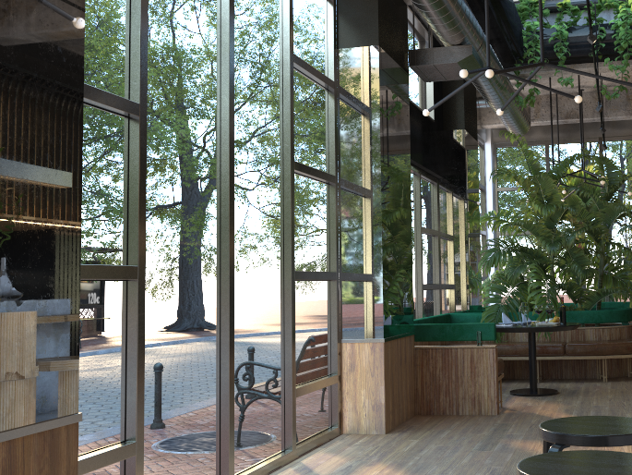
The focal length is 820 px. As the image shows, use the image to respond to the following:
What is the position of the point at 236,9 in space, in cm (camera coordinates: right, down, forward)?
(-51, -149, 548)

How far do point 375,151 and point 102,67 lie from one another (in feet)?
10.5

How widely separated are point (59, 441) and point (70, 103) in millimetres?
1209

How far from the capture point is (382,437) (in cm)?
667

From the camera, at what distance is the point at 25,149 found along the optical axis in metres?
2.96

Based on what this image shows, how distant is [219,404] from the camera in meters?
5.12

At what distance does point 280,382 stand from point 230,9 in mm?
2570

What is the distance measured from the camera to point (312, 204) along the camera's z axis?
6647 mm

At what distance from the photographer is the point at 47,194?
120 inches

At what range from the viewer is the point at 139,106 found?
4.30 meters

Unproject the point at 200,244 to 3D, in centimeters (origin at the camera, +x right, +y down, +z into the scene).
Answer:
(-66, 4, 496)

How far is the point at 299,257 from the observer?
6.36 m

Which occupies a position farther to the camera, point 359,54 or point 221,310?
point 359,54

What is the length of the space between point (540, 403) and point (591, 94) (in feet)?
23.4

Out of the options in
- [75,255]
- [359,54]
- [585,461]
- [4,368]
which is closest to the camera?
[585,461]

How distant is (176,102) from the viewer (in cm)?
475

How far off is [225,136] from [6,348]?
2587 mm

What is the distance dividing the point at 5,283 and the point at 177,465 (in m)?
2.11

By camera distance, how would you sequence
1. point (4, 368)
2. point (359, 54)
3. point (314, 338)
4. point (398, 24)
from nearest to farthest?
point (4, 368)
point (314, 338)
point (359, 54)
point (398, 24)

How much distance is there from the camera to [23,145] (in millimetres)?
2952

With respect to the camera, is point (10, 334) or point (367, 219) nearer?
point (10, 334)

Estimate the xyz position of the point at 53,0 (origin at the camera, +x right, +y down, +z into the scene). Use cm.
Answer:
(-93, -85, 311)
